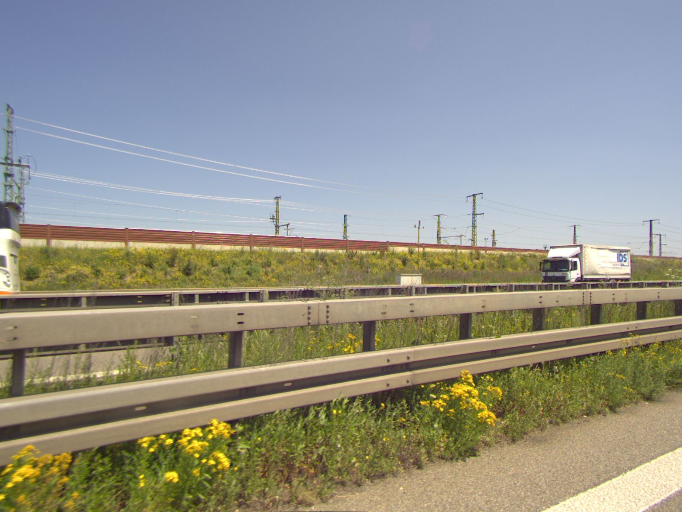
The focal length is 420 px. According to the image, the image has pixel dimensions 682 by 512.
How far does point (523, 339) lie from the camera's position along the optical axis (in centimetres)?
452

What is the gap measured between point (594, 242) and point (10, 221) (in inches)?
1461

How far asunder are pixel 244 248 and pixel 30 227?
933 inches

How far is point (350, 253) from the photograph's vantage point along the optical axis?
130 feet

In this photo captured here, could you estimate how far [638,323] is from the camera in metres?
5.95

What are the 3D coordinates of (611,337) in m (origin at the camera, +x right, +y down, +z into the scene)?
(3.41, 0.99, 5.44)

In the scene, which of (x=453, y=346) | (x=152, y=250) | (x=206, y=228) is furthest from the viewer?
(x=206, y=228)

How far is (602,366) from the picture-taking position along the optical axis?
482cm

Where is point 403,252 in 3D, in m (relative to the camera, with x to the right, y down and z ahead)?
(6.08, -0.31, 41.62)

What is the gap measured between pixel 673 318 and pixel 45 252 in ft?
47.5

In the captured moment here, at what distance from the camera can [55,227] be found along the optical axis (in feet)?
39.2

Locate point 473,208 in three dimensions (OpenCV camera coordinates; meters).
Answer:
(21.28, -7.35, 68.71)

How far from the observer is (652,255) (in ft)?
232

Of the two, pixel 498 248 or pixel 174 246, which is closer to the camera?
pixel 174 246

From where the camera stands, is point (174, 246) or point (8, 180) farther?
point (8, 180)

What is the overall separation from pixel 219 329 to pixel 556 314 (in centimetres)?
564

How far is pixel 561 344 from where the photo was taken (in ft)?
16.0

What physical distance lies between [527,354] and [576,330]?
95 cm

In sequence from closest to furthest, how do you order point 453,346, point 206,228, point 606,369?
point 453,346 → point 606,369 → point 206,228

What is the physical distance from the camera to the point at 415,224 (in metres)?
33.2

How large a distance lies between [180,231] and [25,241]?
2270cm

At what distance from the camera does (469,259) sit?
46466 mm

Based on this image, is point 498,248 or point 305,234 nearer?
point 305,234
